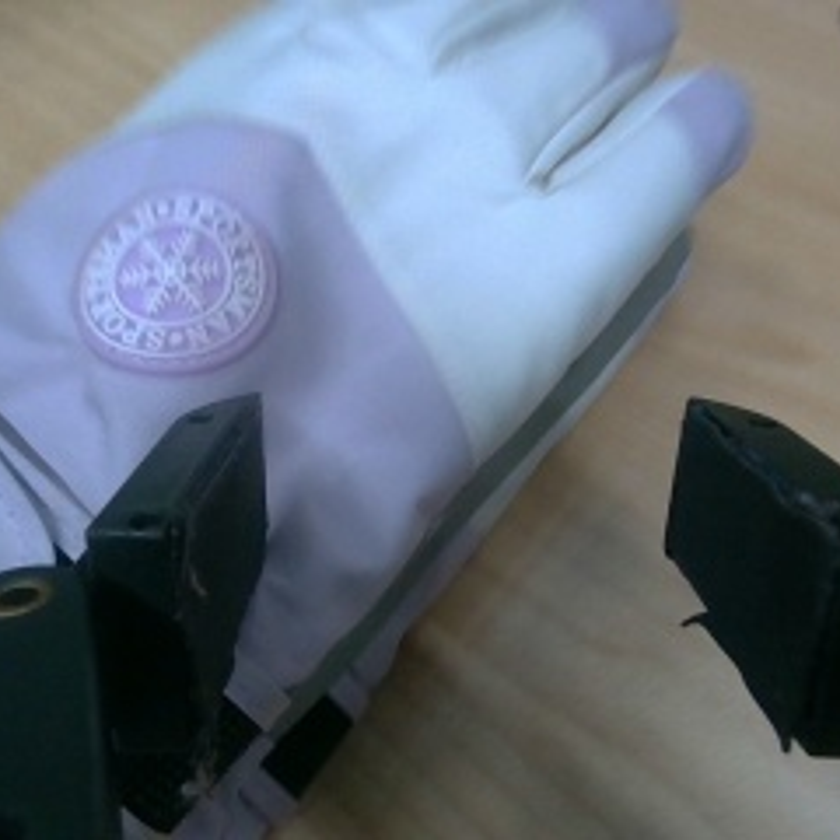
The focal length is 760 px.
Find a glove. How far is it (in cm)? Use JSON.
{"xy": [362, 236], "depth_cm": 10.2}
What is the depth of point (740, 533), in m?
0.08
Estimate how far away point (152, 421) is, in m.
0.09
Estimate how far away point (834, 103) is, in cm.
24.5
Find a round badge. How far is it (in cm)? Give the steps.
Pixel: (176, 288)
Edge pixels: (82, 283), (274, 283)
Apparent span = 274 - 82 = 192 px
Actual span: about 2.2 cm
Distance from the camera = focal length * actual span / apparent span = 760 * 2.2 / 192 = 8.7 cm
